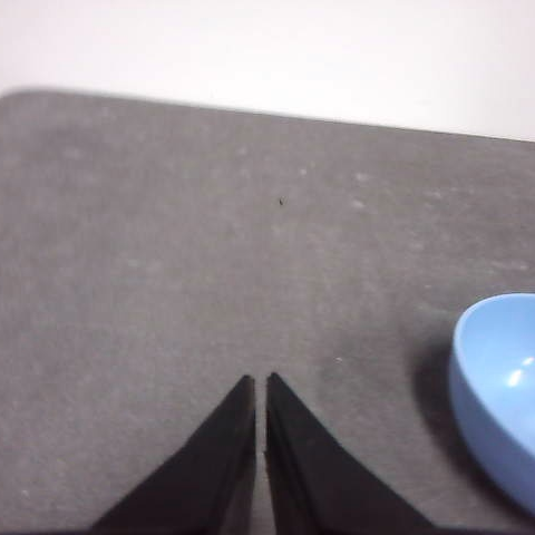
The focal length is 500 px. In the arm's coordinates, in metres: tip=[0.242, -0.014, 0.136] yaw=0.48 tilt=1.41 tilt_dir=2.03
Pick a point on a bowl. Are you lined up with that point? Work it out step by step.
Bowl: pixel (528, 370)
Spot straight below the gripper: below the picture
Error right in the picture: about 0.166 m
Error up in the picture: about 0.133 m
Picture right, in the arm's axes = (cos(yaw), sin(yaw)) = (cos(0.48), sin(0.48)) = (0.887, 0.462)
Picture up, in the arm's axes = (-sin(yaw), cos(yaw)) = (-0.462, 0.887)
Move = error right * picture right + error up * picture up = 0.166 * (0.887, 0.462) + 0.133 * (-0.462, 0.887) = (0.086, 0.195) m
Target = tip + move = (0.242, -0.014) + (0.086, 0.195) = (0.328, 0.181) m
Distance to move = sqrt(0.086^2 + 0.195^2) = 0.213 m
Lined up (within 0.02 m)? 0.213 >= 0.02, so no
